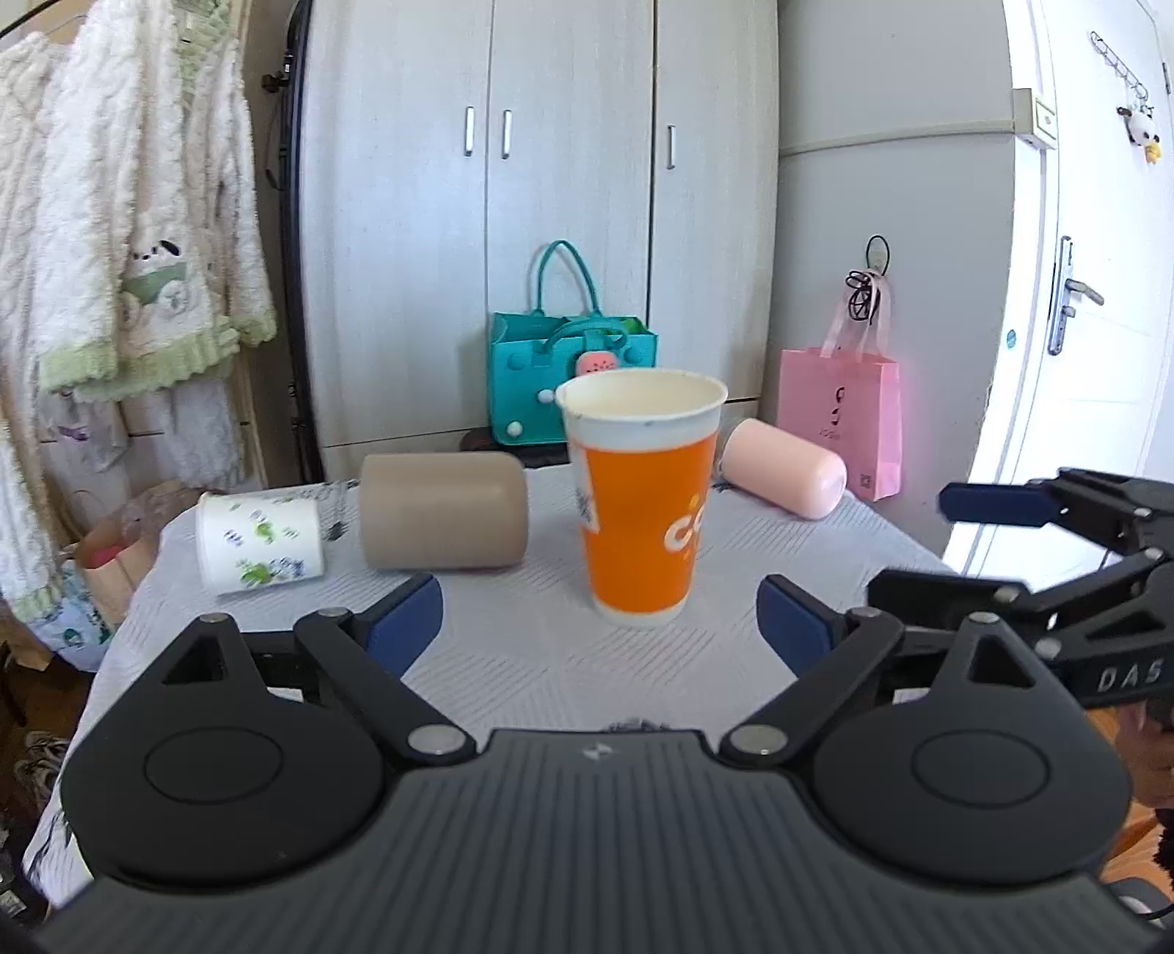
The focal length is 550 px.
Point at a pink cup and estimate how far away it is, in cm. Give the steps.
Pixel: (784, 469)
Edges: (768, 504), (796, 436)
Size in pixels = sqrt((796 - 768)**2 + (504 - 436)**2) = 74 px
True size ~ 6.2 cm
Distance from the camera = focal length * true size / size in pixels = 550 * 6.2 / 74 = 46.1 cm
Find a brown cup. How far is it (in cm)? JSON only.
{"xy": [445, 511], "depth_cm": 31.8}
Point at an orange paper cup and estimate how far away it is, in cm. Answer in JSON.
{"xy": [643, 507], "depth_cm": 26.6}
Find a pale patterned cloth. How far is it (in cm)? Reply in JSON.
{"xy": [527, 646], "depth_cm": 28.7}
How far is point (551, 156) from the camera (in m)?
0.948
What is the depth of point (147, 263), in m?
0.488
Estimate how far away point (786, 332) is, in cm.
125.3
